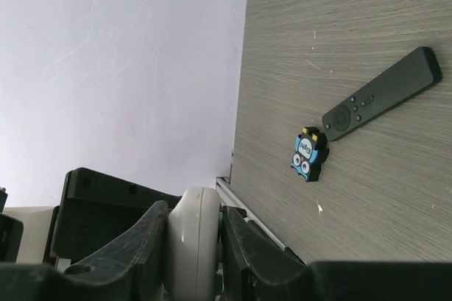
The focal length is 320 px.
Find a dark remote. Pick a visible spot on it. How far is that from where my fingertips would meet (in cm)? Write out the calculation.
Where the fingertips would meet: at (195, 208), depth ≈ 14.9 cm
Dark remote: at (414, 74), depth ≈ 29.4 cm
Forward = object depth - fingertip depth = 29.4 - 14.9 = 14.5 cm
Right of the fingertips ≈ 20.1 cm
Down from the fingertips ≈ -10.8 cm
Straight-line distance = sqrt(forward^2 + right^2 + down^2) = sqrt(14.5^2 + 20.1^2 + (-10.8)^2) = 27.0 cm
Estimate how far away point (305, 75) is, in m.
0.471
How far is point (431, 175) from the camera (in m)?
0.295
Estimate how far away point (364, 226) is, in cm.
37.7
